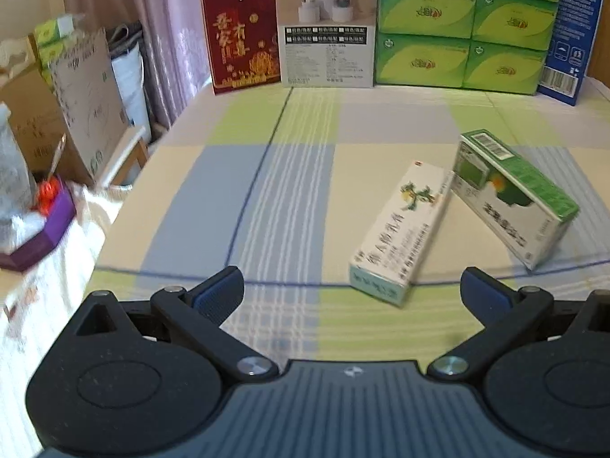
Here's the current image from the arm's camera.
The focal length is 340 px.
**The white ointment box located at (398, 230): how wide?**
Around 42mm.

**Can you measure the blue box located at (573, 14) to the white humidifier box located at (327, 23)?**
Around 373mm.

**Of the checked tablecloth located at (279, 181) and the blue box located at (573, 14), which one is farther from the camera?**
The blue box.

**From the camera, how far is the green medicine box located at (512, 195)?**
Around 232mm.

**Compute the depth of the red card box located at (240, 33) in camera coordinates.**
Around 396mm.

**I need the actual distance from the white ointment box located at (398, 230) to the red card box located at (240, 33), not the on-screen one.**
Around 341mm.

